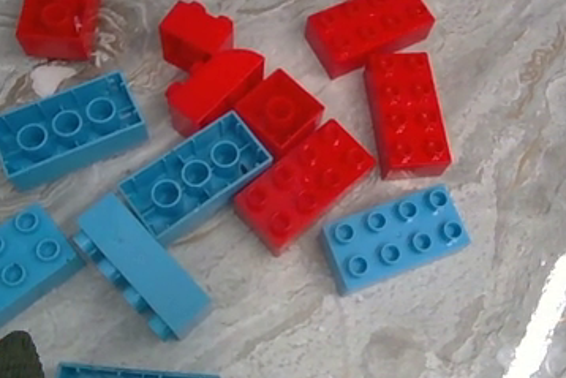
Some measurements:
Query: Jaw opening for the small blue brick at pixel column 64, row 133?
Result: approximately 36 millimeters
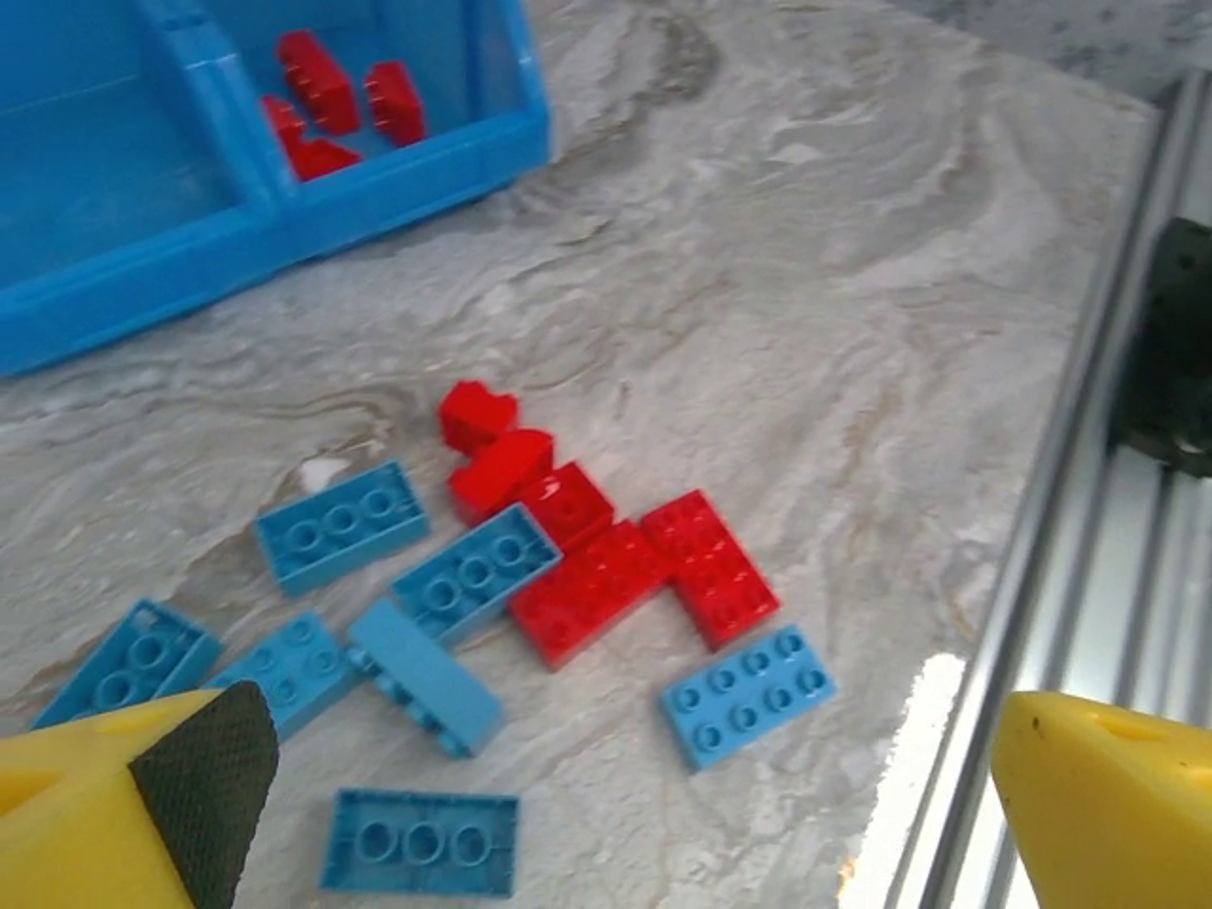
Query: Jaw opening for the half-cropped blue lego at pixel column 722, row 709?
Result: approximately 31 millimeters
